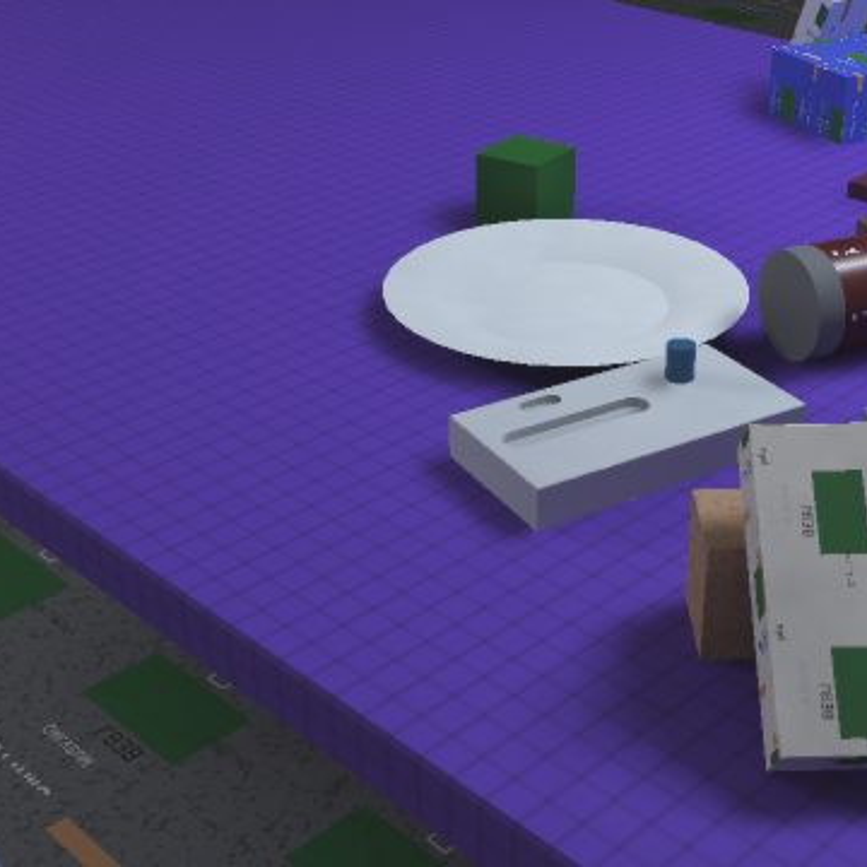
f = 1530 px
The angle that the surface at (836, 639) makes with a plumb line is 51 deg.
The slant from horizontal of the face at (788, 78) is 90 deg.
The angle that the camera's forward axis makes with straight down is 61 deg.
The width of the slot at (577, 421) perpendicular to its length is 1.4 cm.
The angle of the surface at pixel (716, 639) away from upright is 0 deg.
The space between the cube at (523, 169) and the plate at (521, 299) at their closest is 0.7 cm.
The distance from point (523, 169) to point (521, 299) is 11.2 cm.
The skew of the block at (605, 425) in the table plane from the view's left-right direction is 29 deg.
